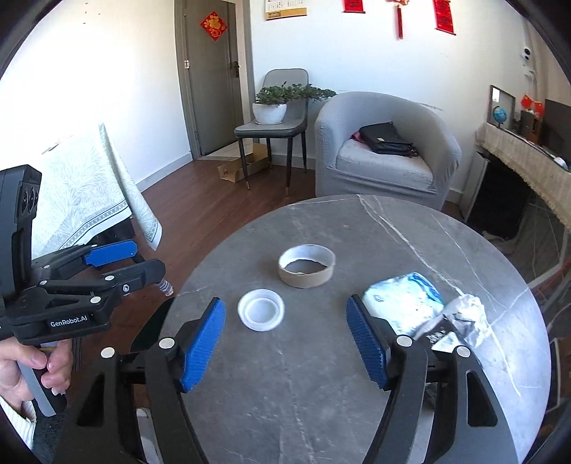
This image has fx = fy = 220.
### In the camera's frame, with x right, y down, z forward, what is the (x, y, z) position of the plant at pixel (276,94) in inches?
(-1.9, -32.6, 41.0)

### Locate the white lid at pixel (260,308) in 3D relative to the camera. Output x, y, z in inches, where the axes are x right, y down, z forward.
(-0.9, 2.5, 7.7)

